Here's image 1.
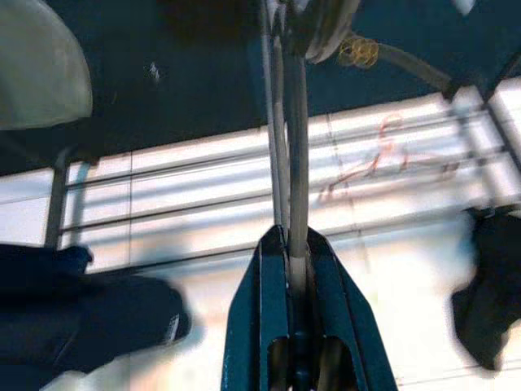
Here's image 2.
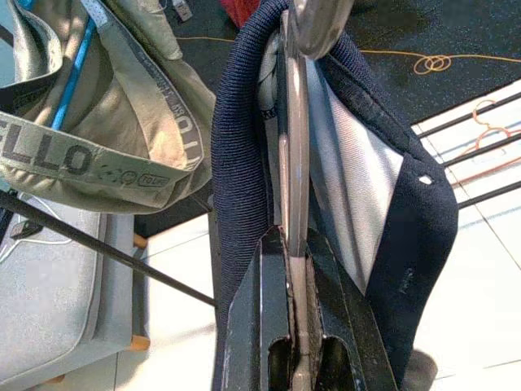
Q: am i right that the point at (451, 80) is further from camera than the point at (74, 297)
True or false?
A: True.
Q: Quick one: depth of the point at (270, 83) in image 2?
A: 105 mm.
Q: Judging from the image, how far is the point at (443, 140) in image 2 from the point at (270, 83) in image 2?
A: 975 mm.
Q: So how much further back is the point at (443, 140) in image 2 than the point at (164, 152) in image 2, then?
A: 583 mm.
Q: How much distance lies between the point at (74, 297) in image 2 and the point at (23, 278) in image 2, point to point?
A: 186 mm.
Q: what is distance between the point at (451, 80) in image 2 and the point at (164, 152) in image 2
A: 1013 mm.
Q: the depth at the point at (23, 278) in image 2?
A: 828 mm.
